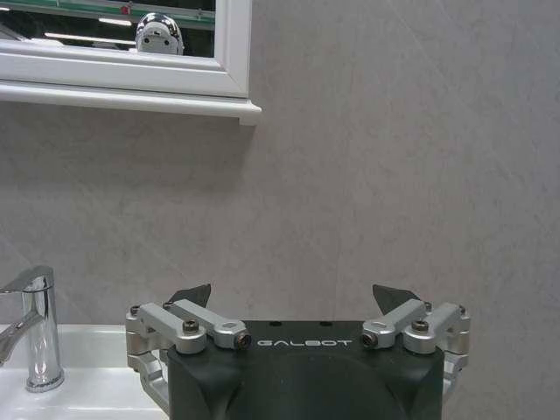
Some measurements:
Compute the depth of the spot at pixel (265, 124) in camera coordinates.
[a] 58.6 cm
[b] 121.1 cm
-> a
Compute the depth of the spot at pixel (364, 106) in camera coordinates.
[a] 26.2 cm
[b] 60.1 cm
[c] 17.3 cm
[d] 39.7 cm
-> b
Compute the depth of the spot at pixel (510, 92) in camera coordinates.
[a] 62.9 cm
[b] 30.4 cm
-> a
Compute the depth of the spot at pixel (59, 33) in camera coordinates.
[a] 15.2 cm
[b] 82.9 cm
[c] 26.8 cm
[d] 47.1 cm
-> d
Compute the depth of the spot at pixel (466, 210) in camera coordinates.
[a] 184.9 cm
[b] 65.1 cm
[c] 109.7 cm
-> b
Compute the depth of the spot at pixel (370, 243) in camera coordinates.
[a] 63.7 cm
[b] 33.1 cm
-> a
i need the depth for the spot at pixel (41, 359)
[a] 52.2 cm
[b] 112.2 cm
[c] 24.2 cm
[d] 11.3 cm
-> a
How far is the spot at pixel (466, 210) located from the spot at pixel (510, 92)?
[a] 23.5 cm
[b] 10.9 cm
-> a
